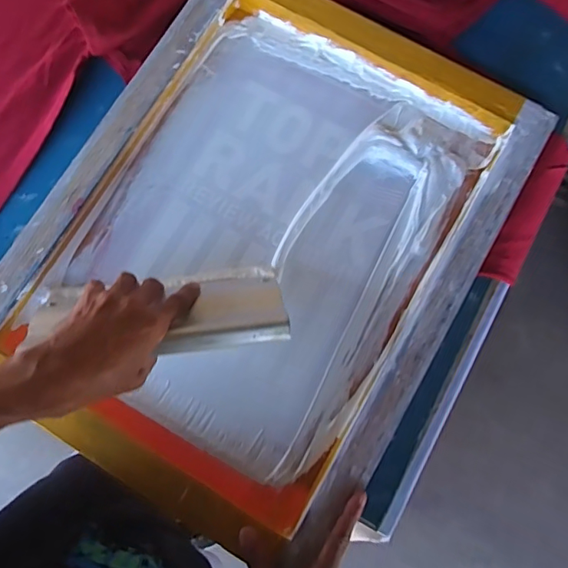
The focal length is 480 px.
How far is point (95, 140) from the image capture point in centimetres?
55.2

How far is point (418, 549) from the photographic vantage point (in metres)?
1.49

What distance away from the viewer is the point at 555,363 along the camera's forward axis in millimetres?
1655

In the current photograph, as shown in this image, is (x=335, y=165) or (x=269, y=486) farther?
(x=335, y=165)

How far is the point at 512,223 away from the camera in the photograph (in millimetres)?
599

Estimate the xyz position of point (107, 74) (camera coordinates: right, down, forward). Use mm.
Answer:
(-225, -266, 596)

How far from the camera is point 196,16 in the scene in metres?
0.60

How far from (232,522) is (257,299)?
0.22 metres

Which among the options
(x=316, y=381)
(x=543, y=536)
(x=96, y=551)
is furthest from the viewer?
(x=543, y=536)

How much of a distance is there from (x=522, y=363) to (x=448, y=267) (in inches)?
52.75

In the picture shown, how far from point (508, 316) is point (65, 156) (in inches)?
65.31

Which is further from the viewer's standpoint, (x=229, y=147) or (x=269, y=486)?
(x=229, y=147)

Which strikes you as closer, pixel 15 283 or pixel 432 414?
pixel 15 283

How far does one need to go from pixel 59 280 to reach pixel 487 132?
547 mm

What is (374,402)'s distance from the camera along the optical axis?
1.705 ft

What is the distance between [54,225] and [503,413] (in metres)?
1.66

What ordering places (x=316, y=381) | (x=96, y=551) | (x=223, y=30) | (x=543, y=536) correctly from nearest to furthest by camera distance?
1. (x=96, y=551)
2. (x=316, y=381)
3. (x=223, y=30)
4. (x=543, y=536)

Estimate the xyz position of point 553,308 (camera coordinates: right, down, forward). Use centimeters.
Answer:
(86.9, 8.3, 168.4)

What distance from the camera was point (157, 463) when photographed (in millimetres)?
487

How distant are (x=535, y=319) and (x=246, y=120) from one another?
1.43 metres

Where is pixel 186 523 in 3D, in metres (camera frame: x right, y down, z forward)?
(-0.100, 0.241, 0.474)

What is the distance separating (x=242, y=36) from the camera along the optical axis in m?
0.63

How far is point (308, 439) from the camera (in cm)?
53.1
